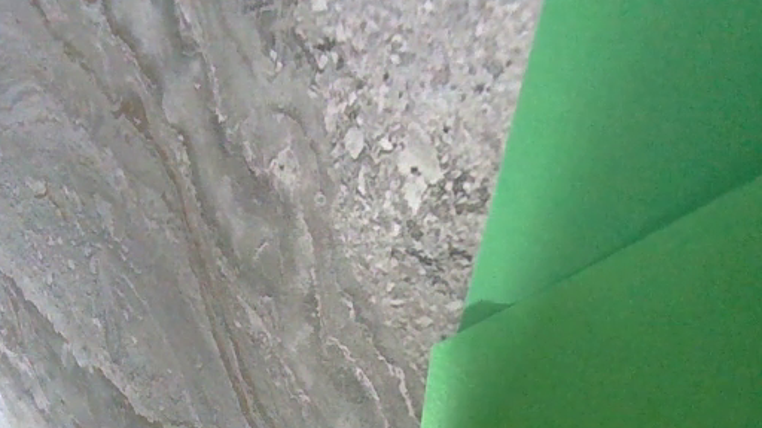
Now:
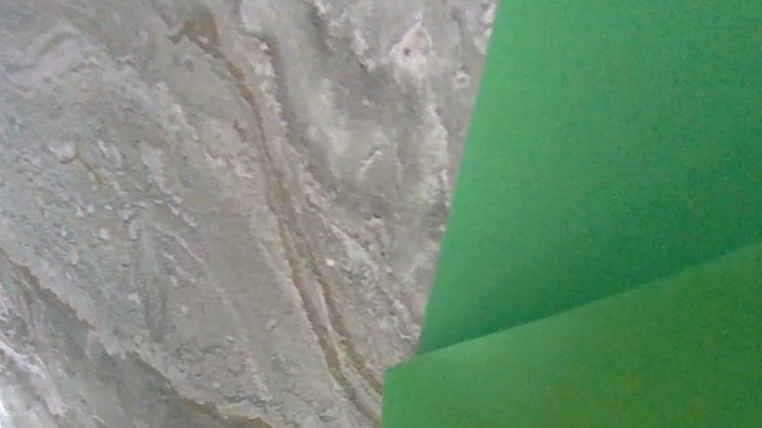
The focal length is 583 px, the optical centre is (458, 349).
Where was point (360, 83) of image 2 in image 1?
[251, 185]
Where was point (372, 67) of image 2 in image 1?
[258, 174]
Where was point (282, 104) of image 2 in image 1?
[196, 188]
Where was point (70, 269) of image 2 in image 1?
[47, 288]
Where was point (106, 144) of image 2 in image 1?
[69, 189]
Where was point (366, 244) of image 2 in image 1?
[262, 316]
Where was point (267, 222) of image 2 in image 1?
[191, 281]
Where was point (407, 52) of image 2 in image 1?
[281, 168]
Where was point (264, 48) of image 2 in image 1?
[181, 139]
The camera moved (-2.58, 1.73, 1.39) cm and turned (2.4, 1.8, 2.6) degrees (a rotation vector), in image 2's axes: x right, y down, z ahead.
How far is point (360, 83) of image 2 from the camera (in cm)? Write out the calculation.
Match in image 1: (251, 185)
Lens distortion: small
Without the rotation = (251, 185) rotated by (-2.4, -1.8, -2.6) degrees = (226, 219)
Parallax in y = 219 − 83 = 136 px
Pixels from centre = 219 − 349 = -130 px
Depth = (focal length × move down − pixels from centre × move ahead) / parallax = (583 × 1.73 − (-130) × 1.39) / 136 = (1008.59 − (-180.7)) / 136 = 1189.29 / 136 = 8.7 cm
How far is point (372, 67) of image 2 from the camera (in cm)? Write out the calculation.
Match in image 1: (258, 174)
Lens distortion: small
Without the rotation = (258, 174) rotated by (-2.4, -1.8, -2.6) degrees = (232, 208)
Parallax in y = 208 − 67 = 141 px
Pixels from centre = 208 − 349 = -141 px
Depth = (focal length × move down − pixels from centre × move ahead) / parallax = (583 × 1.73 − (-141) × 1.39) / 141 = (1008.59 − (-195.99)) / 141 = 1204.58 / 141 = 8.5 cm
